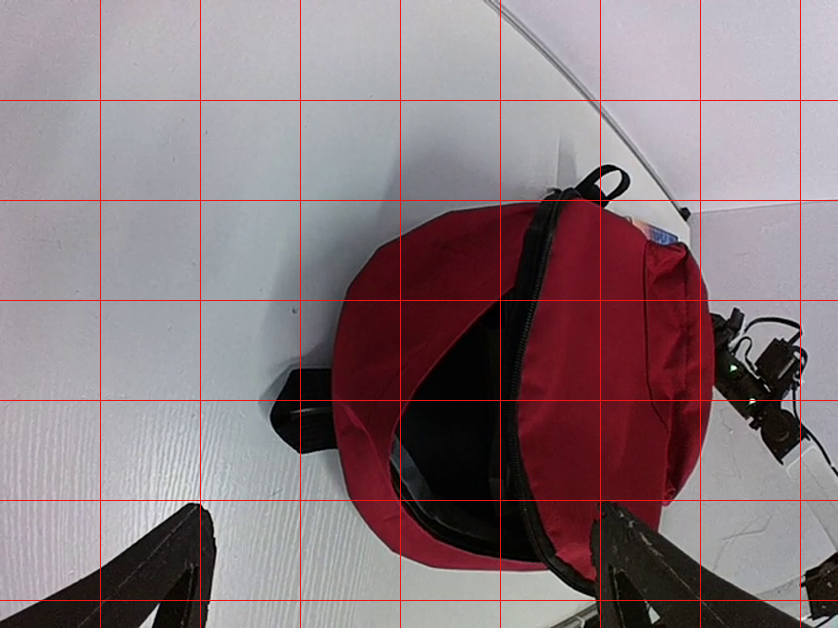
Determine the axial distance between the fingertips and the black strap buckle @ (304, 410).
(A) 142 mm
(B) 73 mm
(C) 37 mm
A
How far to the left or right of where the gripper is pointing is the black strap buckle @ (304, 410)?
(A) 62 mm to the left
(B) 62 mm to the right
A
